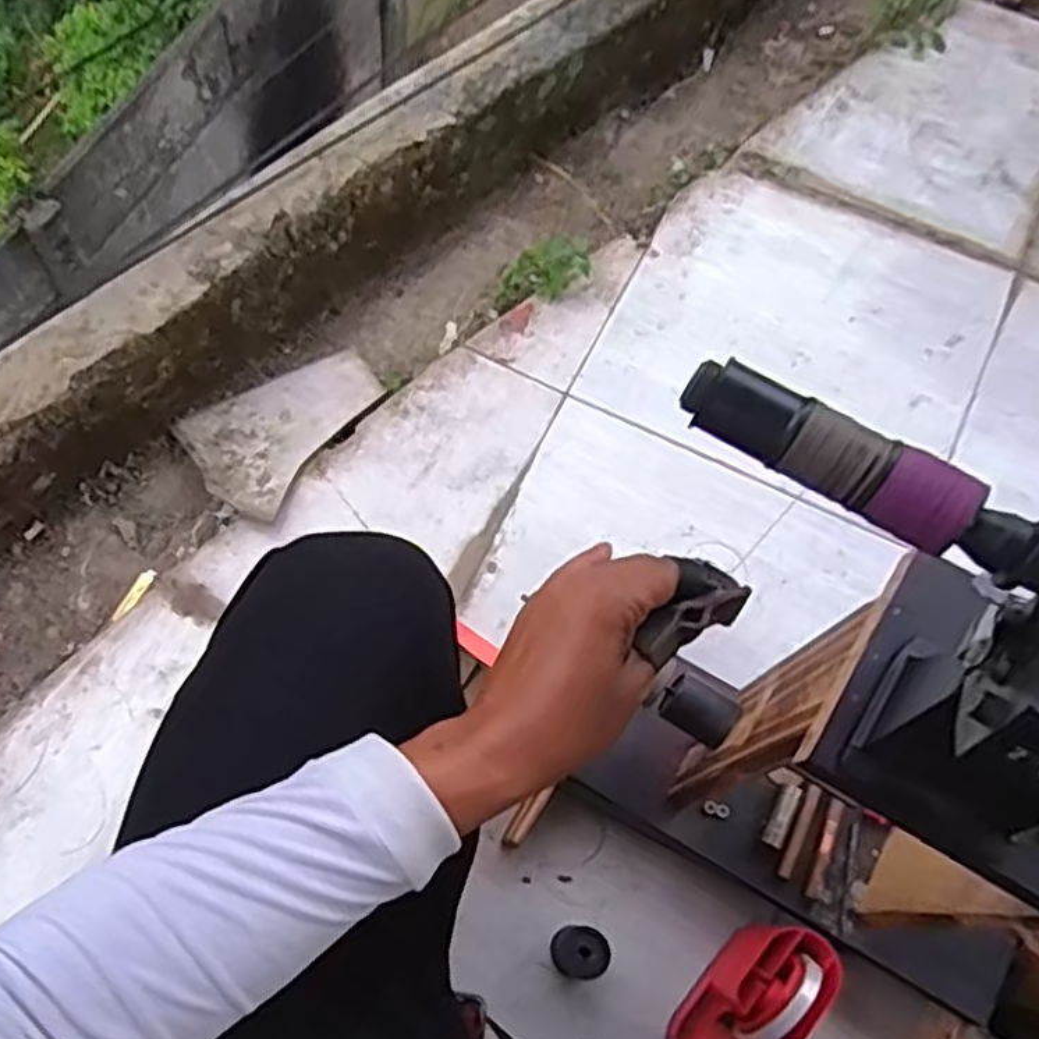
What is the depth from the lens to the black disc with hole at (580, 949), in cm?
78.1
